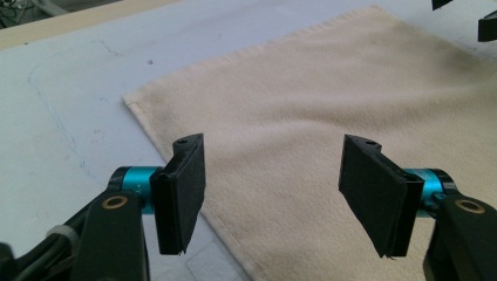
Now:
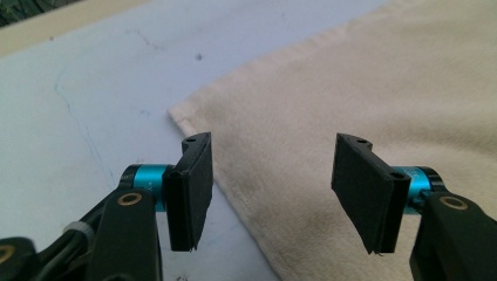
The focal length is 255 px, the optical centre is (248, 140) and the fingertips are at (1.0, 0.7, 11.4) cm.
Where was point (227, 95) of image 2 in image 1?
[167, 86]
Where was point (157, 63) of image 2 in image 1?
[116, 65]
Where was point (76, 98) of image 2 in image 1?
[46, 88]
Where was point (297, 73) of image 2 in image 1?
[222, 74]
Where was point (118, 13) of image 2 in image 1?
[86, 27]
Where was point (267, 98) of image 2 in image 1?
[197, 89]
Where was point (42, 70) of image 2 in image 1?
[17, 67]
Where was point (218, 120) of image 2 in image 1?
[159, 103]
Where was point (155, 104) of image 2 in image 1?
[111, 93]
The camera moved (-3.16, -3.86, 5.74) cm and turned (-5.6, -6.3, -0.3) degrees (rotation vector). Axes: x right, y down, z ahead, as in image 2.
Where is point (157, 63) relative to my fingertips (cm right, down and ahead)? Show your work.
Match in image 1: (116, 65)
Lens distortion: small
Corrected for the turn = (116, 65) rotated by (5.6, 6.3, 0.3) degrees = (147, 41)
Parallax in y = 41 - 63 = -22 px
Pixels from centre = 41 - 140 = -99 px
Depth = (focal length × move down - pixels from centre × move ahead) / parallax = (255 × (-3.86) - (-99) × 5.74) / (-22) = (-984.3 - (-568.26)) / (-22) = -416.04 / (-22) = 18.9 cm
Right of the camera = (x - centre x) × depth / focal length = (157 - 248) × 18.9 / 255 = -6.7 cm
Down from the camera = (y - centre y) × depth / focal length = (63 - 140) × 18.9 / 255 = -5.7 cm
Offset = (right, down, depth) - fingertips = (-6.7, -5.7, 18.9) - (1.0, 0.7, 11.4) = (-7.7, -6.4, 7.5) cm
Would the fingertips close on that exact spot? no
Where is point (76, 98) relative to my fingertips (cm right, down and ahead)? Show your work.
Match in image 1: (46, 88)
Lens distortion: small
Corrected for the turn = (46, 88) rotated by (5.6, 6.3, 0.3) degrees = (84, 66)
Parallax in y = 66 - 98 = -32 px
Pixels from centre = 66 - 140 = -74 px
Depth = (focal length × move down - pixels from centre × move ahead) / parallax = (255 × (-3.86) - (-74) × 5.74) / (-32) = (-984.3 - (-424.76)) / (-32) = -559.54 / (-32) = 17.5 cm
Right of the camera = (x - centre x) × depth / focal length = (76 - 248) × 17.5 / 255 = -11.8 cm
Down from the camera = (y - centre y) × depth / focal length = (98 - 140) × 17.5 / 255 = -2.9 cm
Offset = (right, down, depth) - fingertips = (-11.8, -2.9, 17.5) - (1.0, 0.7, 11.4) = (-12.8, -3.6, 6.1) cm
Would the fingertips close on that exact spot? no
